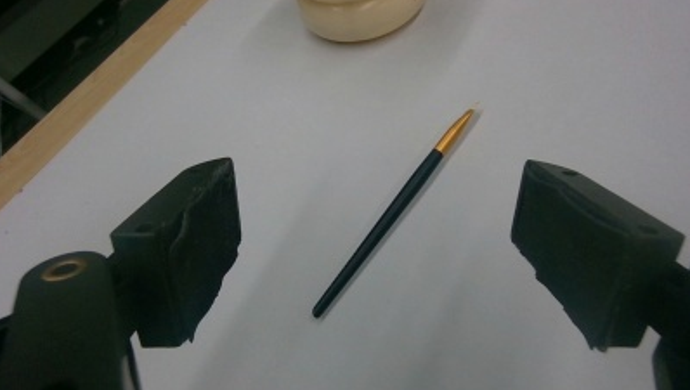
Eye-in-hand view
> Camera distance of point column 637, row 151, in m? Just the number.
0.187
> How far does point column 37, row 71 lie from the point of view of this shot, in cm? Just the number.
135.4
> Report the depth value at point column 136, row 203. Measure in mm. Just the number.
252
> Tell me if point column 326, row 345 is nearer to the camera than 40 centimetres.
yes
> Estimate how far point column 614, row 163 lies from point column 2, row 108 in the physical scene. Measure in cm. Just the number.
172.4
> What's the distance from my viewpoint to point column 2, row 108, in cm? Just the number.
128.5
